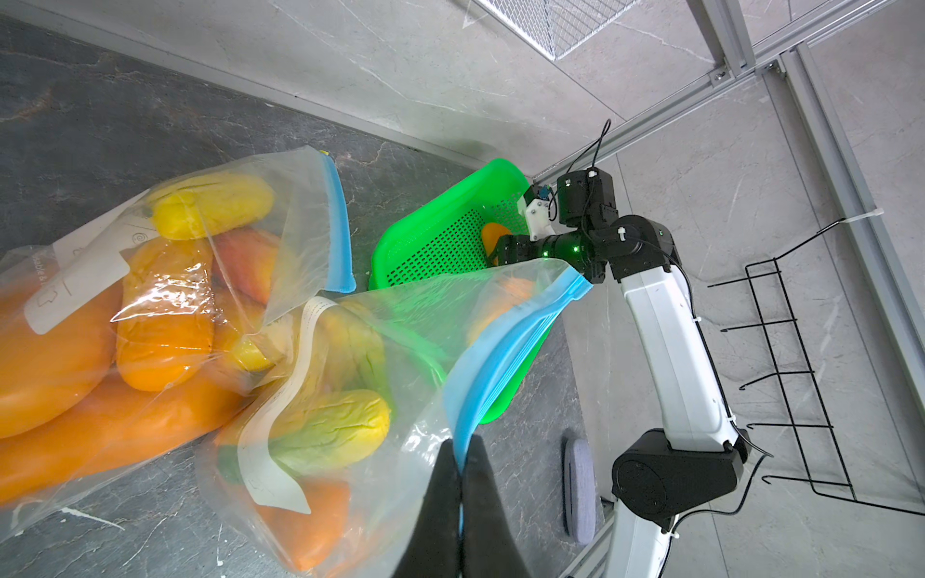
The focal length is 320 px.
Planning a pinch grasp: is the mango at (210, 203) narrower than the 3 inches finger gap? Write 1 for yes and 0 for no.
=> 1
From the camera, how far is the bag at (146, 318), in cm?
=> 21.3 centimetres
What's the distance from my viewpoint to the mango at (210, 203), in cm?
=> 24.2 centimetres
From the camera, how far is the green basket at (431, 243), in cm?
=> 53.2 centimetres
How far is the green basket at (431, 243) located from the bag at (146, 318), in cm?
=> 36.4 centimetres
